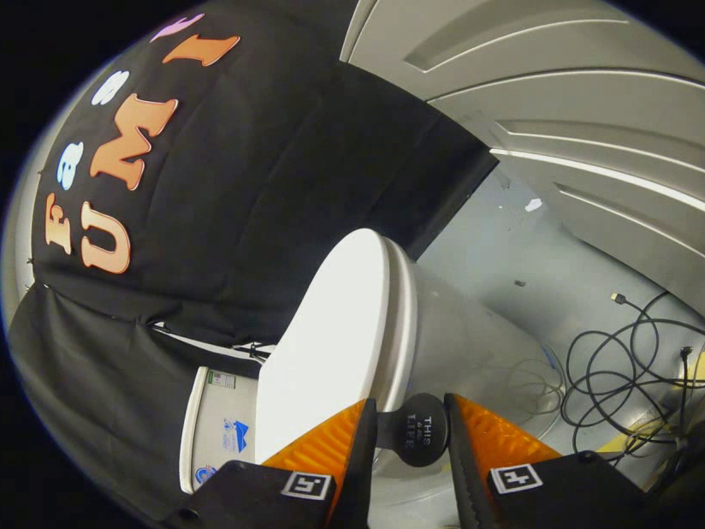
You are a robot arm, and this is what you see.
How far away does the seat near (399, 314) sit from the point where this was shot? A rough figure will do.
17 centimeters

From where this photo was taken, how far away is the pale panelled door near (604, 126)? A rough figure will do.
10 centimeters

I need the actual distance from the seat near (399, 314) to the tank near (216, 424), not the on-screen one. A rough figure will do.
48 centimeters

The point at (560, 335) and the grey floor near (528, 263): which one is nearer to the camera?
the point at (560, 335)

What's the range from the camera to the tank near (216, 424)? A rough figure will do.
38 centimeters

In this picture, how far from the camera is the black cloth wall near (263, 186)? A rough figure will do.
93 centimeters

